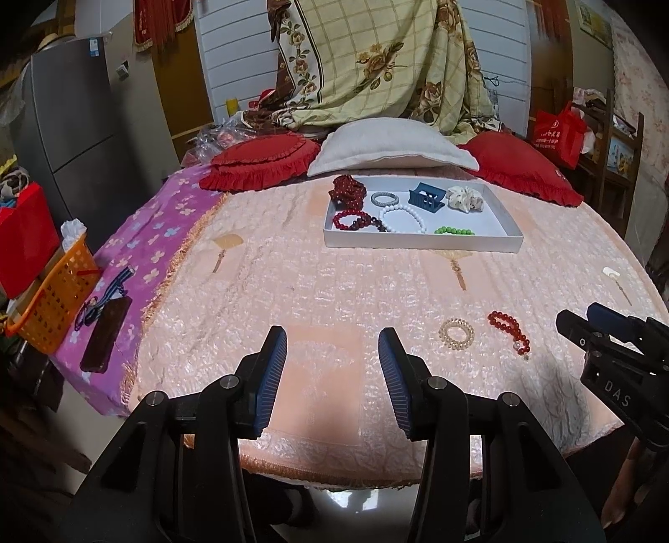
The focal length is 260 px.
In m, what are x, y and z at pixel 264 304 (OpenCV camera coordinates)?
(-0.087, 0.041, 0.331)

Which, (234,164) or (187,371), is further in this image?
(234,164)

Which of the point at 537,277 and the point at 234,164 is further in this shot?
the point at 234,164

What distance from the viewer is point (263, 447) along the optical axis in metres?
0.20

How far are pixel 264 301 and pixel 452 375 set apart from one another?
0.819 ft

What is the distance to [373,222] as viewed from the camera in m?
0.44

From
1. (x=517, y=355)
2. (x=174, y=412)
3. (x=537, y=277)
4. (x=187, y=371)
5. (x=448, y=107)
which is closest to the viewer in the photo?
(x=174, y=412)

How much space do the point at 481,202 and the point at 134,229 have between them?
88.0cm

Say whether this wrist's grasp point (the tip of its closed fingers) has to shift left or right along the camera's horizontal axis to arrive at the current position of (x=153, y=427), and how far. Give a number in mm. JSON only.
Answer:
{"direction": "left", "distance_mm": 51}

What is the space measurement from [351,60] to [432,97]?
382 millimetres

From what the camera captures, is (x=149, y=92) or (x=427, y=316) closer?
(x=427, y=316)

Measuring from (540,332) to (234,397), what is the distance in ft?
1.14

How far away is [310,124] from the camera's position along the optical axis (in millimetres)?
898

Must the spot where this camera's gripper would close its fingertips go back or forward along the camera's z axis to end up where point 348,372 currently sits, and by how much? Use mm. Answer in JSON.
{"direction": "forward", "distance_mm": 122}

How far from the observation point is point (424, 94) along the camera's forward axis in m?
0.86

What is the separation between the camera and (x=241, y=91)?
3.437 ft

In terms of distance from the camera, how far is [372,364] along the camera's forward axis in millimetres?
256

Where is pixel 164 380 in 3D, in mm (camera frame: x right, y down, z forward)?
(-205, 131, 248)

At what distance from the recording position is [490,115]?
89.2 centimetres

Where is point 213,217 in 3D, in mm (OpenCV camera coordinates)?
(-270, -128, 539)

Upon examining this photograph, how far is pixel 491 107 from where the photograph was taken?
2.824 ft

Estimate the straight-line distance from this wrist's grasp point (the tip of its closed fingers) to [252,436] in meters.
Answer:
0.07

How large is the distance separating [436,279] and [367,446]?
0.764 ft

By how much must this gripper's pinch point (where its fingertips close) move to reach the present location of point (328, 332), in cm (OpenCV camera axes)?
(-0.2, 3.3, 16.1)

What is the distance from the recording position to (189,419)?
0.06 metres

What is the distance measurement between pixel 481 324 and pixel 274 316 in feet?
0.85

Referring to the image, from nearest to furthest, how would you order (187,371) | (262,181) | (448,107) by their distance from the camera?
1. (187,371)
2. (262,181)
3. (448,107)
